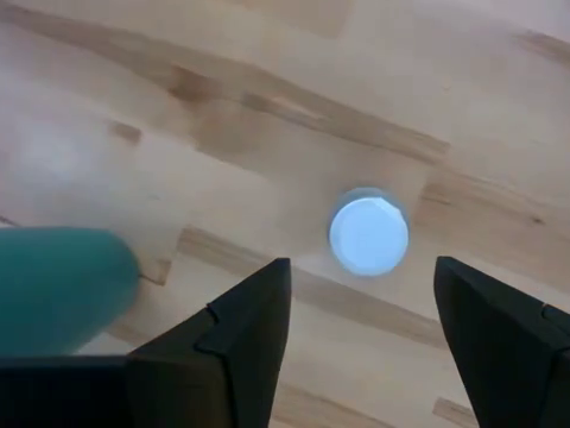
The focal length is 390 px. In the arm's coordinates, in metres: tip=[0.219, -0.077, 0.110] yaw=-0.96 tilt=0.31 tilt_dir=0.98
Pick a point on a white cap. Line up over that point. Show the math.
White cap: at (369, 227)
Spot straight below the gripper: (374, 260)
Gap right in the picture: about -0.002 m
Gap up in the picture: about 0.011 m
Picture right, in the arm's axes = (cos(yaw), sin(yaw)) = (cos(-0.96), sin(-0.96)) = (0.574, -0.819)
Picture up, in the arm's axes = (-sin(yaw), cos(yaw)) = (0.819, 0.574)
Move = gap right * picture right + gap up * picture up = -0.002 * (0.574, -0.819) + 0.011 * (0.819, 0.574) = (0.008, 0.008) m
New position = tip + move = (0.219, -0.077) + (0.008, 0.008) = (0.227, -0.069) m
Distance to move = sqrt(0.008^2 + 0.008^2) = 0.011 m
Lined up before moving (within 0.02 m)? 0.011 < 0.02, so yes
